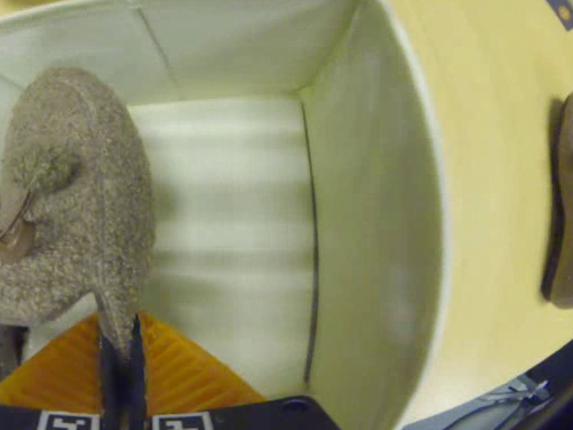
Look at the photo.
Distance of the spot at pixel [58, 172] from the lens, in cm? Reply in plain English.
The camera sees the spot at pixel [58, 172] at a depth of 11.0 centimetres.

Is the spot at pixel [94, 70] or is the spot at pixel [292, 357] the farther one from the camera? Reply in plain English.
For the spot at pixel [94, 70] versus the spot at pixel [292, 357], the deeper object is the spot at pixel [292, 357].

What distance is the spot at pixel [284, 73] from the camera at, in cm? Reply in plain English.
Measured from the camera, the spot at pixel [284, 73] is 21.6 centimetres away.

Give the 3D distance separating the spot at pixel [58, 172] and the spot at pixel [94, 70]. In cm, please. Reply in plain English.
The segment joining the spot at pixel [58, 172] and the spot at pixel [94, 70] has a length of 9.8 centimetres.

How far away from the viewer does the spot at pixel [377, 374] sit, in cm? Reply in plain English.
From the viewpoint of this photo, the spot at pixel [377, 374] is 16.1 centimetres away.

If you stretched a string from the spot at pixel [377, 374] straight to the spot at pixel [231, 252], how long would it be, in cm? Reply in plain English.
As the crow flies, the spot at pixel [377, 374] to the spot at pixel [231, 252] is 15.1 centimetres.

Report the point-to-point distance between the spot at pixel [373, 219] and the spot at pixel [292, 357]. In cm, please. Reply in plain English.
The Euclidean distance from the spot at pixel [373, 219] to the spot at pixel [292, 357] measures 16.3 centimetres.

